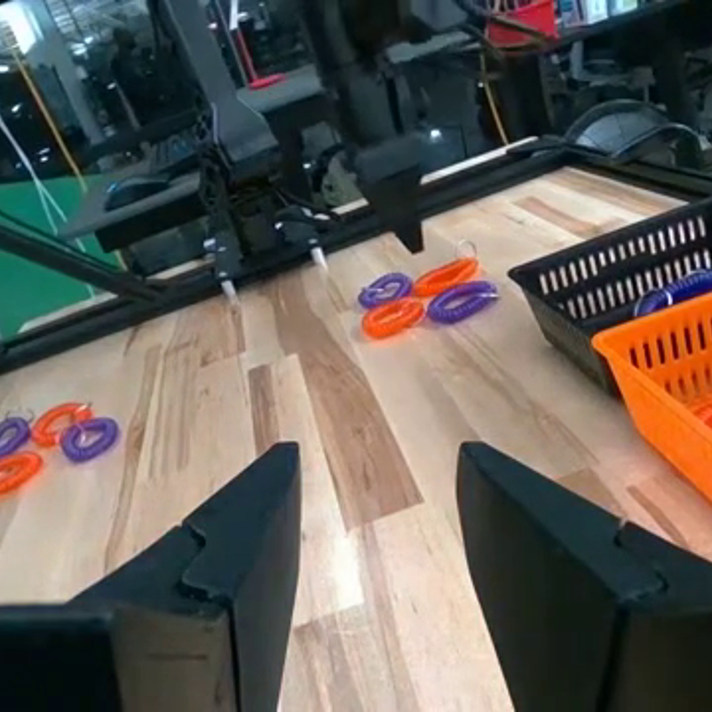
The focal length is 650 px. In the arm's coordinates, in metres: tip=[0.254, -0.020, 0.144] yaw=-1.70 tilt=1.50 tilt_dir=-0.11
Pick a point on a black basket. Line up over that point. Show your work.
Black basket: pixel (586, 283)
Spot straight below the gripper: below the image
Error right in the image ≈ 0.127 m
Error up in the image ≈ 0.308 m
Image right, in the arm's axes = (cos(yaw), sin(yaw)) = (cos(-1.70), sin(-1.70)) = (-0.129, -0.992)
Image up, in the arm's axes = (-sin(yaw), cos(yaw)) = (0.992, -0.129)
Move = error right × image right + error up × image up = 0.127 × (-0.129, -0.992) + 0.308 × (0.992, -0.129) = (0.289, -0.166) m
New position = tip + move = (0.254, -0.020) + (0.289, -0.166) = (0.543, -0.186) m
Length of the move = √(0.289² + (-0.166)²) = 0.333 m
Lined up before the move (within 0.02 m)? 0.333 ≥ 0.02, so no
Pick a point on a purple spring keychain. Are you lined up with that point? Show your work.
Purple spring keychain: pixel (463, 299)
Spot straight below the gripper: below the image
Error right in the image ≈ 0.058 m
Error up in the image ≈ 0.403 m
Image right, in the arm's axes = (cos(yaw), sin(yaw)) = (cos(-1.70), sin(-1.70)) = (-0.129, -0.992)
Image up, in the arm's axes = (-sin(yaw), cos(yaw)) = (0.992, -0.129)
Move = error right × image right + error up × image up = 0.058 × (-0.129, -0.992) + 0.403 × (0.992, -0.129) = (0.392, -0.110) m
New position = tip + move = (0.254, -0.020) + (0.392, -0.110) = (0.646, -0.130) m
Length of the move = √(0.392² + (-0.110)²) = 0.407 m
Lined up (within 0.02 m)? 0.407 ≥ 0.02, so no
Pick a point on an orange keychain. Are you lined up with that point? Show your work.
Orange keychain: pixel (398, 315)
Spot straight below the gripper: below the image
Error right in the image ≈ 0.004 m
Error up in the image ≈ 0.406 m
Image right, in the arm's axes = (cos(yaw), sin(yaw)) = (cos(-1.70), sin(-1.70)) = (-0.129, -0.992)
Image up, in the arm's axes = (-sin(yaw), cos(yaw)) = (0.992, -0.129)
Move = error right × image right + error up × image up = 0.004 × (-0.129, -0.992) + 0.406 × (0.992, -0.129) = (0.402, -0.056) m
New position = tip + move = (0.254, -0.020) + (0.402, -0.056) = (0.656, -0.076) m
Length of the move = √(0.402² + (-0.056)²) = 0.406 m
Lined up (within 0.02 m)? 0.406 ≥ 0.02, so no
